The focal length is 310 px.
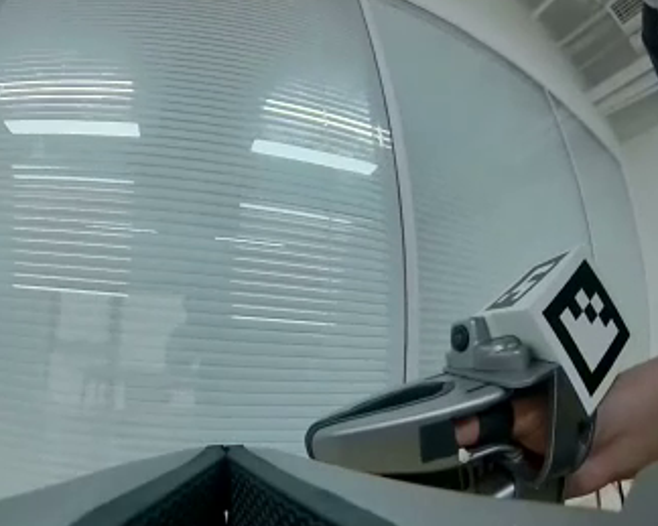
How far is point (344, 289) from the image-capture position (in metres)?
0.62

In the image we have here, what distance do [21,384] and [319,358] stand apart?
53.6 cm

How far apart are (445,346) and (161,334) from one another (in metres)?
0.59

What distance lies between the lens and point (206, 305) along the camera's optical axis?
487 mm

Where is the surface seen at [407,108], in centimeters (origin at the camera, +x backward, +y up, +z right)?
(-83.3, 41.2, 22.5)

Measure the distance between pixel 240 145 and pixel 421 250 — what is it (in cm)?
44.9

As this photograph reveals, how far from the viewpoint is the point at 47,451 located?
298mm

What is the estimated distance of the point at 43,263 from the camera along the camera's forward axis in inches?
14.39

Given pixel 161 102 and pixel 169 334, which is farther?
pixel 161 102

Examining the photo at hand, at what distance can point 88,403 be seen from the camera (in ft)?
1.16

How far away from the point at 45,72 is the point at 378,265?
839 mm

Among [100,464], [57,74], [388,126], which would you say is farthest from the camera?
[388,126]

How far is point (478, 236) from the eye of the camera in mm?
831

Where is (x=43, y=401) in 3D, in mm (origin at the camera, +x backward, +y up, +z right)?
(-317, -221, -443)

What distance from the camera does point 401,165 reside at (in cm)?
75.1

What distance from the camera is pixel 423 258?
717 mm

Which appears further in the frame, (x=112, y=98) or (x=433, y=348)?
(x=433, y=348)

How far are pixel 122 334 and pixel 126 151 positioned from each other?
1.138 ft

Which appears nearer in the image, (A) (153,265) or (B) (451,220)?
(A) (153,265)

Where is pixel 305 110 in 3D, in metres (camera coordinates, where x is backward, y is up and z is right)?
(-0.687, 0.348, -0.038)

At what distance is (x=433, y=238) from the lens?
747 mm

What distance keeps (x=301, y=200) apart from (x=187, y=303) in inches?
11.96

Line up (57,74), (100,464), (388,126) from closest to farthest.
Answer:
(100,464) → (57,74) → (388,126)
